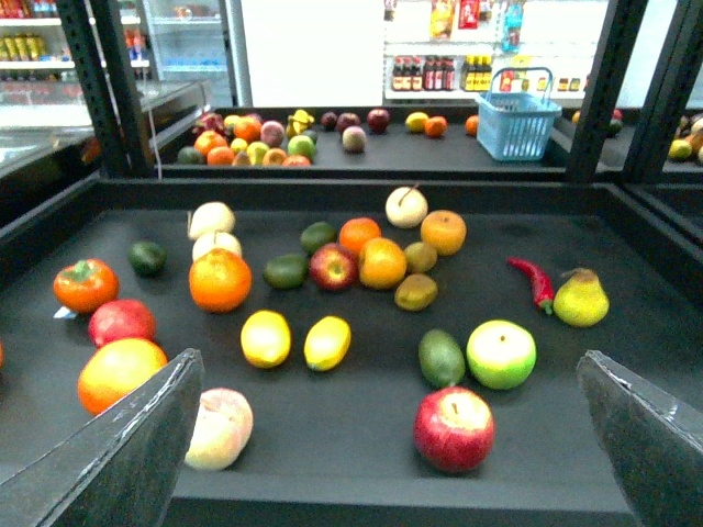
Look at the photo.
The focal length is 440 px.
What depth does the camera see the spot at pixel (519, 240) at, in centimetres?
88.9
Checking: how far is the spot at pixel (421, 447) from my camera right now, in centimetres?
45.0
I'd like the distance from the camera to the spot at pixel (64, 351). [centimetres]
62.1
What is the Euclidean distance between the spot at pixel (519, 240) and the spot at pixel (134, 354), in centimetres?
72.3
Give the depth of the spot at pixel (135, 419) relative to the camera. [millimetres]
75
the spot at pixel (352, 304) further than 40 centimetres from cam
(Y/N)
Y
